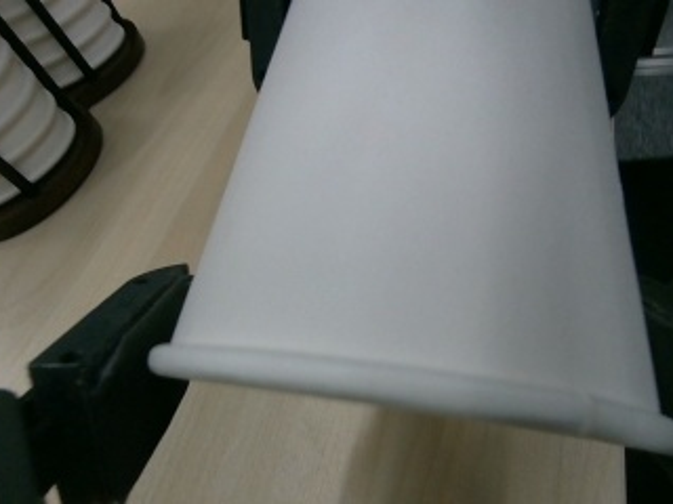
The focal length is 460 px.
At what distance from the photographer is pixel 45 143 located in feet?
0.81

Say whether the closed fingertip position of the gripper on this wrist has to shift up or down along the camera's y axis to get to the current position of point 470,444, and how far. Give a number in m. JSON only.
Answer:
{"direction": "down", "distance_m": 0.049}

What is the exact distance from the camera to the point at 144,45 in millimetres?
332

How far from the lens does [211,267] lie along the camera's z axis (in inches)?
2.75

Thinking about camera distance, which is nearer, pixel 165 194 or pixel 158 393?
pixel 158 393

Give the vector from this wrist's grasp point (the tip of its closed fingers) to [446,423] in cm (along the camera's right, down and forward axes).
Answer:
(2.1, 4.5, 2.5)

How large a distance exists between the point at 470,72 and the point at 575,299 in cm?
3.5

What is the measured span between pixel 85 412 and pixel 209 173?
0.19 metres

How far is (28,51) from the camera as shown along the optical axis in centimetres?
25.2

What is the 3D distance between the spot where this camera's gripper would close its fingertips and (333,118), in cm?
5.5

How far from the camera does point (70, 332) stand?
0.07 m

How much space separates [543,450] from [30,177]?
26.6cm

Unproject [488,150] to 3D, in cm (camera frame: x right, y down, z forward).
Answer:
(2.1, -1.4, 6.1)

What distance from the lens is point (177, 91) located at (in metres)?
0.29

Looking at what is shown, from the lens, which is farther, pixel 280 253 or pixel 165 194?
pixel 165 194

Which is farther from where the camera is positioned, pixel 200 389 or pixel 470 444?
pixel 200 389

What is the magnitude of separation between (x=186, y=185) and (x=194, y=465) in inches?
5.37

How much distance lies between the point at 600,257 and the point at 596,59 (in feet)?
0.12

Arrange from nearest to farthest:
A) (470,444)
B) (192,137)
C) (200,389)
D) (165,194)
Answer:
(470,444)
(200,389)
(165,194)
(192,137)

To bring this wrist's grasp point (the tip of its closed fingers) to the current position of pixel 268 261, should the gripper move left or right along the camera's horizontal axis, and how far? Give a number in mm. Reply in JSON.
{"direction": "left", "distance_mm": 22}

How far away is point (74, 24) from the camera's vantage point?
0.28m

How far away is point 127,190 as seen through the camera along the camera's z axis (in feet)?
0.81

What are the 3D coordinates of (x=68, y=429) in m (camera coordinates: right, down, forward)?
(-0.037, 0.025, 0.064)

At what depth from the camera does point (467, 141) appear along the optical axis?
62 millimetres

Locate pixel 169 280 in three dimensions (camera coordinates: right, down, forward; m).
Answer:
(-0.031, 0.005, 0.085)

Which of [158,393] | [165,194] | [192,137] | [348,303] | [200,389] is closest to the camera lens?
[348,303]

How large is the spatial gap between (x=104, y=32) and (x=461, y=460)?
0.33 meters
